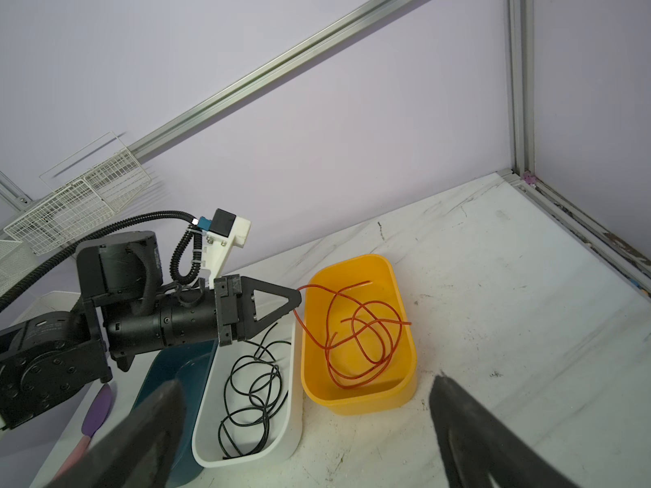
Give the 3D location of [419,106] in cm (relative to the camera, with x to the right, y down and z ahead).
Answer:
(19.4, -27.1, 58.8)

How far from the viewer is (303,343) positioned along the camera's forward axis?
0.435 meters

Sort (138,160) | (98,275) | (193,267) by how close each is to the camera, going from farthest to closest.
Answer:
(138,160) → (193,267) → (98,275)

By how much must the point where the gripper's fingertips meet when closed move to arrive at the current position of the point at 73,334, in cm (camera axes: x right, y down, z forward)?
(-22.1, 2.9, 13.8)

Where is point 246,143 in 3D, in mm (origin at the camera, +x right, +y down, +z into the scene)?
(-186, -218, 615)

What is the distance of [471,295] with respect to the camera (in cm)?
46.1

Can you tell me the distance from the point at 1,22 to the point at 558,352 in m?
1.049

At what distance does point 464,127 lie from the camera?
2.023 ft

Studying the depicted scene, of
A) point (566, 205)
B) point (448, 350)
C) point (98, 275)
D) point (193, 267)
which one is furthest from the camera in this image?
point (566, 205)

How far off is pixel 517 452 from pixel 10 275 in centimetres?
84.4

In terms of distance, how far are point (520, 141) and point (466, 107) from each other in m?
0.139

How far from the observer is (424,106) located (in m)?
0.589

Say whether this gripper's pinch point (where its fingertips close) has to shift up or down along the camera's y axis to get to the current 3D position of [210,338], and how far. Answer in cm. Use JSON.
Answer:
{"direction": "down", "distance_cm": 4.7}

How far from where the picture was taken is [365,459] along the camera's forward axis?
35.9 cm

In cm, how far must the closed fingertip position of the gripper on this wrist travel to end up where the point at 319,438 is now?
36.6

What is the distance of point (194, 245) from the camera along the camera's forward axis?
11.92 inches

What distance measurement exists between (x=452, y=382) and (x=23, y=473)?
947mm

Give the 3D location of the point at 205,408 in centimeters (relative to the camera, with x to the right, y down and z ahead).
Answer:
(-19.4, 24.5, 43.0)

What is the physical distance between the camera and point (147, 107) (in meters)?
0.559

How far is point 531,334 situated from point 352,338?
24.7 cm

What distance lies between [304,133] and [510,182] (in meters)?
0.461

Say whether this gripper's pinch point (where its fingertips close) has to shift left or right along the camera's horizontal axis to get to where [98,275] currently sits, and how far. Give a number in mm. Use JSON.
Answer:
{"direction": "left", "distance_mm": 201}

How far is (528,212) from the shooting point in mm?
531

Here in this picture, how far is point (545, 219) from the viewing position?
1.663 ft

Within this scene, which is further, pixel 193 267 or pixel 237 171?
pixel 237 171

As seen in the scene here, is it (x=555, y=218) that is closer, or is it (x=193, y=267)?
(x=193, y=267)

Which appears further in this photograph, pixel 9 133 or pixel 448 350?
pixel 9 133
